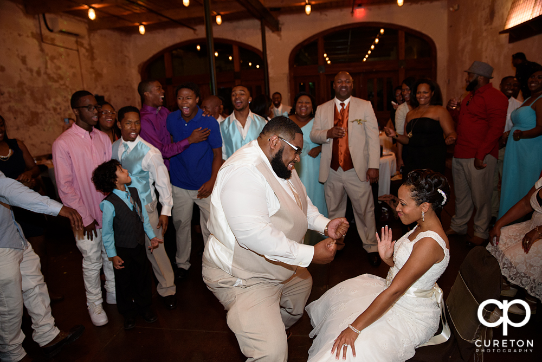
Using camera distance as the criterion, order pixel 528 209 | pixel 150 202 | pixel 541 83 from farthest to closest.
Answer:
pixel 541 83 → pixel 150 202 → pixel 528 209

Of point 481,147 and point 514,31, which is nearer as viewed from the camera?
point 481,147

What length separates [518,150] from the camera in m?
3.61

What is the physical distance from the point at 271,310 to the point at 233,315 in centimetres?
21

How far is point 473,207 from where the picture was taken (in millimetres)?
4066

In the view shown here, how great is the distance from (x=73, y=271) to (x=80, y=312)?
1.04 m

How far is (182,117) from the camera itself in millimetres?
3496

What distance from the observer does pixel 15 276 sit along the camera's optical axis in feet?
7.15

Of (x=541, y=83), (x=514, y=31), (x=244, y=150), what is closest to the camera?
(x=244, y=150)

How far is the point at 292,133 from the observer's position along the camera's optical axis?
180 centimetres

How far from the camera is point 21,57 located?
765 centimetres

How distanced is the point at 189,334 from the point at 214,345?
0.25 meters

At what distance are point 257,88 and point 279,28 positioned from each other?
187 cm

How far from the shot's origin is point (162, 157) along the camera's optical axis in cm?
328

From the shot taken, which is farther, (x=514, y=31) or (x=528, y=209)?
(x=514, y=31)

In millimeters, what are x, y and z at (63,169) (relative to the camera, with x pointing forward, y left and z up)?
(2684, 1641, 88)

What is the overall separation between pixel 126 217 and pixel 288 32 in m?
9.13

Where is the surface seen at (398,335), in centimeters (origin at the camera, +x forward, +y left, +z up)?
(160, -60, -73)

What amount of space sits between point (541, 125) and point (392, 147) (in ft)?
9.48

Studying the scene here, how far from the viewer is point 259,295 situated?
1.84 metres

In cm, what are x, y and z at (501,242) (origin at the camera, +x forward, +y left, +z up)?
(254, -173, -46)

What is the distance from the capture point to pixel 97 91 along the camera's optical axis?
9.90 metres
